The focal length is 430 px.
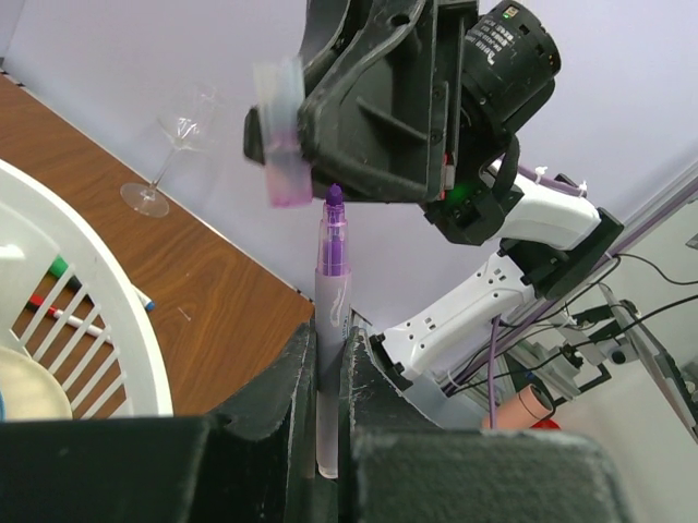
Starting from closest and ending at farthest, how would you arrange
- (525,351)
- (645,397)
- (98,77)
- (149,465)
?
(149,465) < (98,77) < (525,351) < (645,397)

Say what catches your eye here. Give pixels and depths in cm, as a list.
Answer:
- white-barrelled pen (332, 272): 11.5 cm
- cap (281, 131): 11.1 cm

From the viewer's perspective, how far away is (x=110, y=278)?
0.34m

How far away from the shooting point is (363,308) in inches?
35.09

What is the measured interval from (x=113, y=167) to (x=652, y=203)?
91.6 cm

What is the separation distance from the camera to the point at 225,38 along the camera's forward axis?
70.0 centimetres

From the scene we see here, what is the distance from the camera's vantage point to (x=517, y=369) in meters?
1.29

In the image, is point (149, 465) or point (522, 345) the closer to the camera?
point (149, 465)

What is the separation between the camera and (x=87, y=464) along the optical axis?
32 mm

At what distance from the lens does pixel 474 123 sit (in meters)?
0.28

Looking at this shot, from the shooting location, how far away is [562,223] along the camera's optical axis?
1.412ft

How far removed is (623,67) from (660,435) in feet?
7.64

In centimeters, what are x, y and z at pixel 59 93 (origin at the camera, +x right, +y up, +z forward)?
(-54.3, 31.5, 76.9)

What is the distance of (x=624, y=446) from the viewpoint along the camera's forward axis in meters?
2.36

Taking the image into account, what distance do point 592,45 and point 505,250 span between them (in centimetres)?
37.1

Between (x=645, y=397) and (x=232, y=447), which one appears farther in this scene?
(x=645, y=397)

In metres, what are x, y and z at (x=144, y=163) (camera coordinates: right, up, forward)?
(-0.403, 0.193, 0.804)

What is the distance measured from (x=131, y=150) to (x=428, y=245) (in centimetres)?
59.0
